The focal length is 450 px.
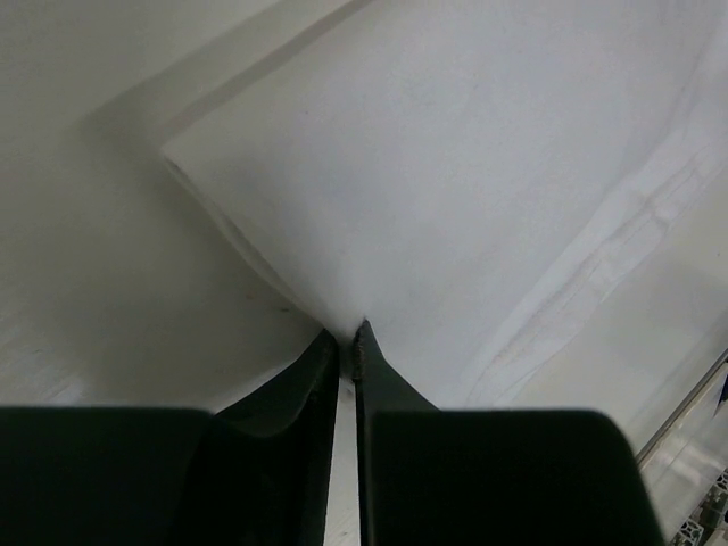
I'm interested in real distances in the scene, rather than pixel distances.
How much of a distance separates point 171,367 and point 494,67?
0.133m

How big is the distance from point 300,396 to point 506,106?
12.2 cm

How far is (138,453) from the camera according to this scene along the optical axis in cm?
3.2

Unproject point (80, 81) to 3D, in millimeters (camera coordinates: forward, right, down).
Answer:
(85, -55, -38)

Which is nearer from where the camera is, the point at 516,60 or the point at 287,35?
the point at 287,35

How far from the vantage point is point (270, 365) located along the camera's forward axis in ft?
0.452

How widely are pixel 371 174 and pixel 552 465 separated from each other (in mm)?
110

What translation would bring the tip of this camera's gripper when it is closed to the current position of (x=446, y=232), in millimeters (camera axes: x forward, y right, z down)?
(9, 35, -32)

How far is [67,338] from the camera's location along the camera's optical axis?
0.102m

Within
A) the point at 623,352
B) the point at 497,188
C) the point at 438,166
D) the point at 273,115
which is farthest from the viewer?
the point at 623,352

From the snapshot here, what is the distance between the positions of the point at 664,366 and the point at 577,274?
0.756 feet

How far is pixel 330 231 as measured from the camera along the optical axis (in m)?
0.131

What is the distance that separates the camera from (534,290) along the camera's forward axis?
205 mm

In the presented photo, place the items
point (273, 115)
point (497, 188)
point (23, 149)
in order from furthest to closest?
point (497, 188) → point (273, 115) → point (23, 149)

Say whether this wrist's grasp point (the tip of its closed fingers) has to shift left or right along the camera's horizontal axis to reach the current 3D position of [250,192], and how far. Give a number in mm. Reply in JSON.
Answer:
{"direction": "left", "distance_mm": 22}

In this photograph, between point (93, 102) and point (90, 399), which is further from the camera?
point (90, 399)

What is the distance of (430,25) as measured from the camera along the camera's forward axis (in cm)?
12.3

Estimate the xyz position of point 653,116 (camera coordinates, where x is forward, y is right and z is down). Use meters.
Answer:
(0.206, 0.135, -0.075)

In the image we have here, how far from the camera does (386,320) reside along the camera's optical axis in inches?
6.20

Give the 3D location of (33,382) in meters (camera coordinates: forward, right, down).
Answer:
(0.101, -0.076, 0.024)

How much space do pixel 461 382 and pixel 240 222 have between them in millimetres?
129

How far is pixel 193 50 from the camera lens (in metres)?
0.094

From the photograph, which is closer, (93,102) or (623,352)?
(93,102)

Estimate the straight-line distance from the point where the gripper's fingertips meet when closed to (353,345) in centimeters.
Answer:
3.1

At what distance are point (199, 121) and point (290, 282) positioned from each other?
0.164 feet

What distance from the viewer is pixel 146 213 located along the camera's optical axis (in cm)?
10.1

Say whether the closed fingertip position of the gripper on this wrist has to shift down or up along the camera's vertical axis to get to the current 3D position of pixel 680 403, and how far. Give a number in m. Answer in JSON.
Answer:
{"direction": "down", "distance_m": 0.116}
